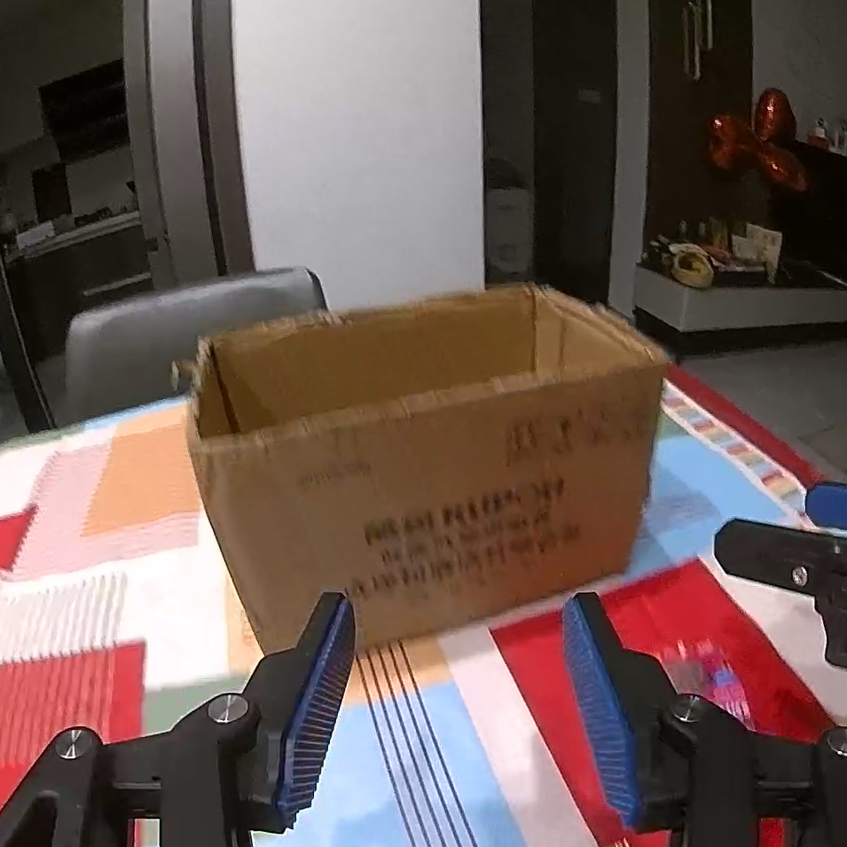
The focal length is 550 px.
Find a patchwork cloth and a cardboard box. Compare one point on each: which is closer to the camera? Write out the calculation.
Patchwork cloth: pixel (28, 591), depth ≈ 32.7 cm
Cardboard box: pixel (447, 462), depth ≈ 24.0 cm
Compare the depths: 24.0 < 32.7
Answer: cardboard box
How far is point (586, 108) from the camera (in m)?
2.438
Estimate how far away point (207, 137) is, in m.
1.004
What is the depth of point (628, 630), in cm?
30.7
